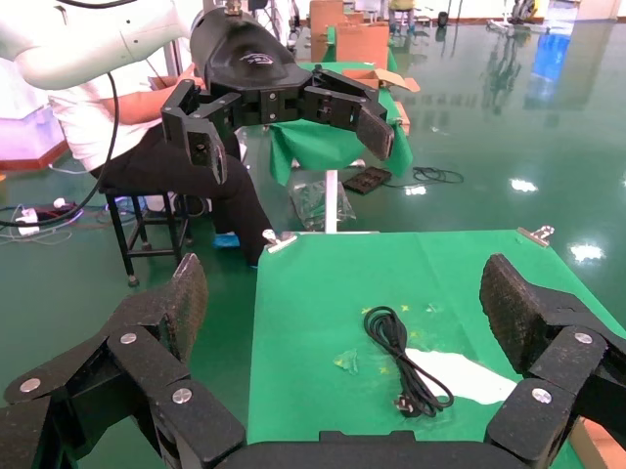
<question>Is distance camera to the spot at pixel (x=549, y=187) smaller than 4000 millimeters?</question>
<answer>Yes.</answer>
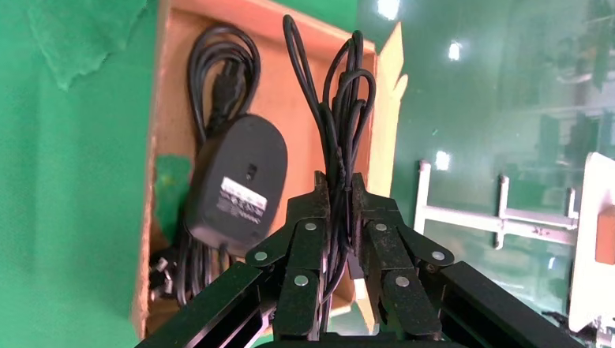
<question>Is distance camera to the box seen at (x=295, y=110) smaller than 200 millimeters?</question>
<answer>No.</answer>
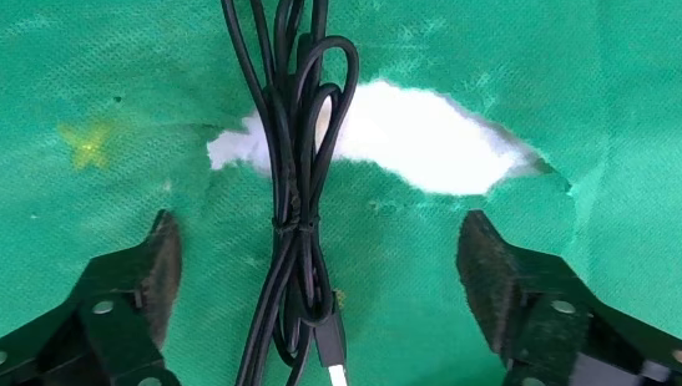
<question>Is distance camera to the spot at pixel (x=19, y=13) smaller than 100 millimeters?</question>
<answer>No.</answer>
